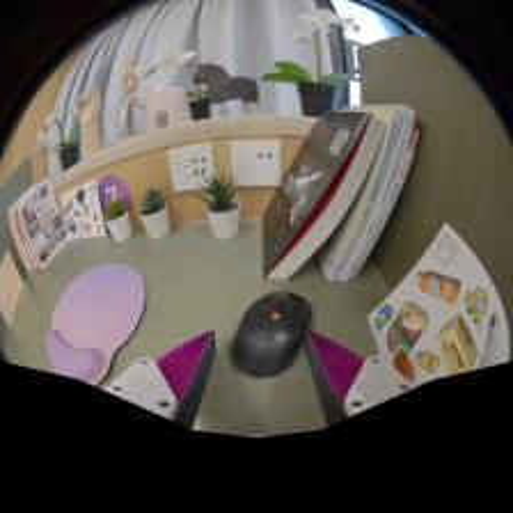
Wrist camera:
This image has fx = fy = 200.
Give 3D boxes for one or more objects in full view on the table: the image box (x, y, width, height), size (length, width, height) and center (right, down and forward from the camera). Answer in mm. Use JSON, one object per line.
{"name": "black computer mouse", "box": [231, 291, 80, 87], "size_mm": [84, 56, 52], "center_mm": [16, 76, 183]}

